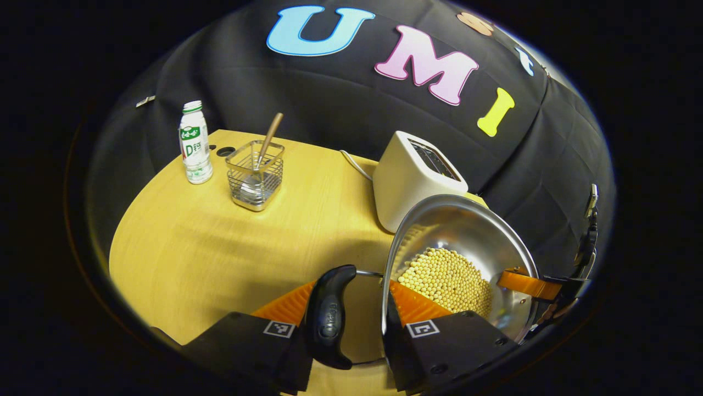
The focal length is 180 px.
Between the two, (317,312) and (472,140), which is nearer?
(317,312)

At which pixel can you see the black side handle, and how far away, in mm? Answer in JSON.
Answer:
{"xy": [328, 316], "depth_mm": 78}

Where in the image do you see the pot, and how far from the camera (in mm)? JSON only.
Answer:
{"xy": [467, 242], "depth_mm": 213}

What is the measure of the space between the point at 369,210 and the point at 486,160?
0.771m

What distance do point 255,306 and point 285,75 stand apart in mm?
669

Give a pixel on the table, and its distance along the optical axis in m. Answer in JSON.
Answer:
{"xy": [219, 236], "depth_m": 0.222}

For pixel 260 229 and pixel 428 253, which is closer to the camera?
pixel 428 253

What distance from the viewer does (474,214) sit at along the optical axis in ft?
0.648

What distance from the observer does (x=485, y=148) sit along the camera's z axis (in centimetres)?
63.2

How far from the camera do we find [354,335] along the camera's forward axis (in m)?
0.171

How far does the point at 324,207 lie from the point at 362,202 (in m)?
0.092

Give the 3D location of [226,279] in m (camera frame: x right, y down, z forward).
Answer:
(-0.175, 0.125, 0.178)

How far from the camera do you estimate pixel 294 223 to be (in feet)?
0.973

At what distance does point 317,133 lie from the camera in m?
0.568

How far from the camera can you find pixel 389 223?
1.062ft

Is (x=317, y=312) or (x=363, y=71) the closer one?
(x=317, y=312)

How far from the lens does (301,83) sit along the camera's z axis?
43.3 cm

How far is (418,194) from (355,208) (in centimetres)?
14.9

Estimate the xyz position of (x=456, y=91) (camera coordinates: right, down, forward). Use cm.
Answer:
(39.5, -47.0, 44.2)

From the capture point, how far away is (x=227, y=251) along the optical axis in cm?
21.1
